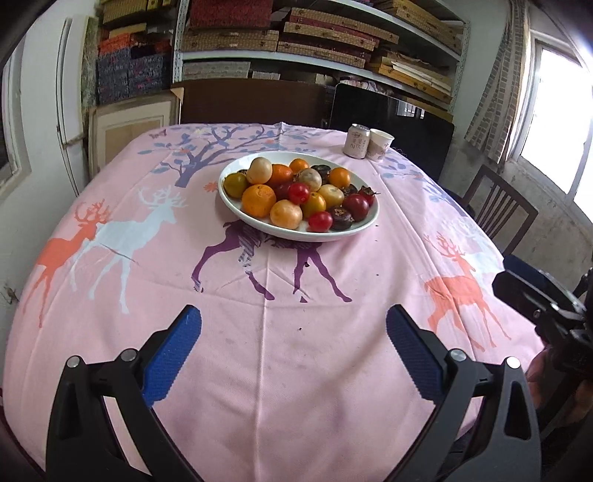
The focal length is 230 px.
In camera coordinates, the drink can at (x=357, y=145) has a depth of 57 cm.
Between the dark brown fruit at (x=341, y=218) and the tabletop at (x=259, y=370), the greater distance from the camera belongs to the dark brown fruit.
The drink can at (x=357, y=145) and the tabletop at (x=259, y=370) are 58 cm apart.
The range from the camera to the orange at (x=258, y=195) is 29 cm.
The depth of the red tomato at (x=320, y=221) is 29 cm.
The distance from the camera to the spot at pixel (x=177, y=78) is 93 cm.
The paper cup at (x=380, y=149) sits 57 cm from the camera.
